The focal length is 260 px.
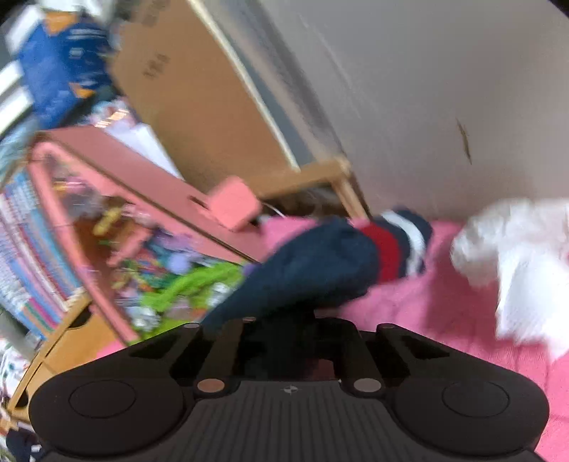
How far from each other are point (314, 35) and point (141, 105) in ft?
0.765

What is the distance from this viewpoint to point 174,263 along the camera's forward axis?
0.196 metres

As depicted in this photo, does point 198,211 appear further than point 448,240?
Yes

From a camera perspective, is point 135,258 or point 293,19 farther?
point 135,258

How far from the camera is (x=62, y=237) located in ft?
0.494

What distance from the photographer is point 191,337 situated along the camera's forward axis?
0.250ft

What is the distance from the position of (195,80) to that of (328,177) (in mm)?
158

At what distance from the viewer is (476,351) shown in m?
0.098

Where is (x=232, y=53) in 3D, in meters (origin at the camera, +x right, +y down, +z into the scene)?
(-0.048, -0.161, 0.177)

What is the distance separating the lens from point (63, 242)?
0.152 m

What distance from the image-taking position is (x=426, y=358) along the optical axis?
66mm

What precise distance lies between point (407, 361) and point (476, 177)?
15.6cm

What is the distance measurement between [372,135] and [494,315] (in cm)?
15.4

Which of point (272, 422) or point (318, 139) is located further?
point (318, 139)

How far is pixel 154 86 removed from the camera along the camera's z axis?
0.232 meters

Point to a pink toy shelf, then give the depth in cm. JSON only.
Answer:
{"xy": [125, 213], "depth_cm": 17.3}

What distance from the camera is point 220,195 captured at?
19.1cm

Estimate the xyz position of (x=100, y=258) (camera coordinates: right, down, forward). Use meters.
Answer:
(-0.153, 0.011, 0.177)
